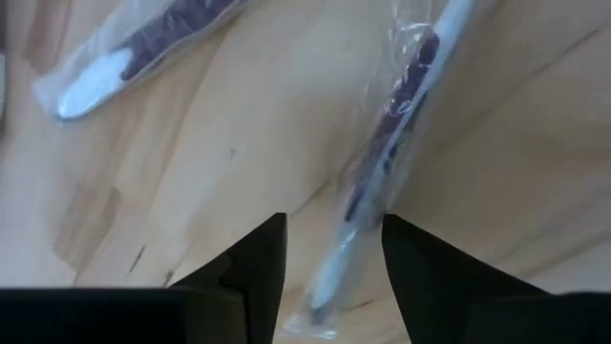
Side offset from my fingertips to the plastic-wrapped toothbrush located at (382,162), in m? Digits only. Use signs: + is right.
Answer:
0.015
